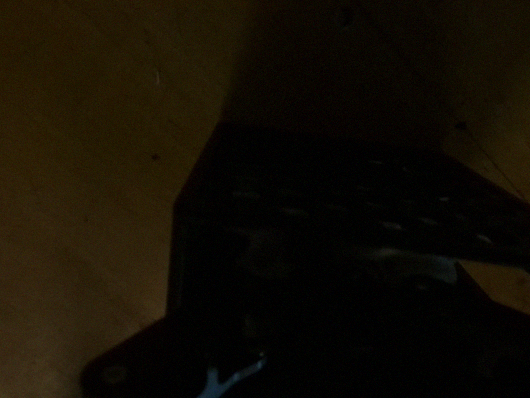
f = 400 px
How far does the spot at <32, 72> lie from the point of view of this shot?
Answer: 226 mm
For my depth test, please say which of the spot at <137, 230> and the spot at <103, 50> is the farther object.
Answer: The spot at <137, 230>
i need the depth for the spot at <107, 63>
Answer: 225 mm
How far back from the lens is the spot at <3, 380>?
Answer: 315 mm
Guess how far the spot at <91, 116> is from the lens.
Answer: 236 mm
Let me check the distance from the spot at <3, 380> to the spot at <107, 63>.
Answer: 272 mm
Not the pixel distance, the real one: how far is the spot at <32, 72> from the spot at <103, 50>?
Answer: 46 mm
